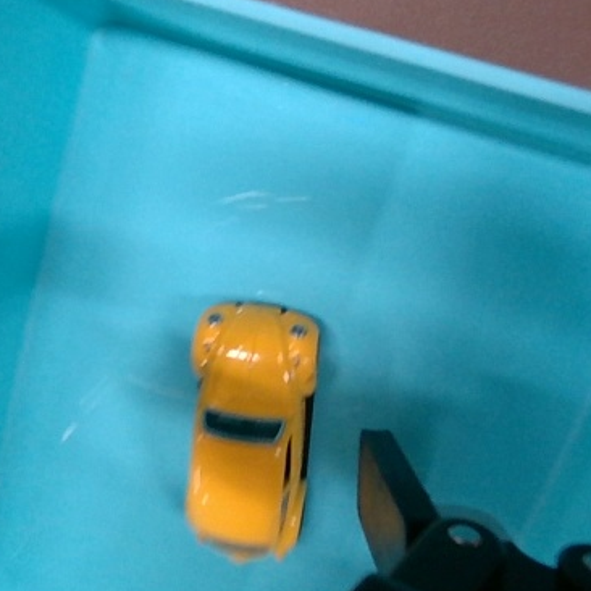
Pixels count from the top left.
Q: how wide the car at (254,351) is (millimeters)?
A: 44
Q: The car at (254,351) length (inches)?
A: 3.8
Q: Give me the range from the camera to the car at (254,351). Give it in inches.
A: 9.0
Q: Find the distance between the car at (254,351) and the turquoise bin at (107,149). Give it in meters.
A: 0.099
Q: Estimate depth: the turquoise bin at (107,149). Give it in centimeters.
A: 25.3
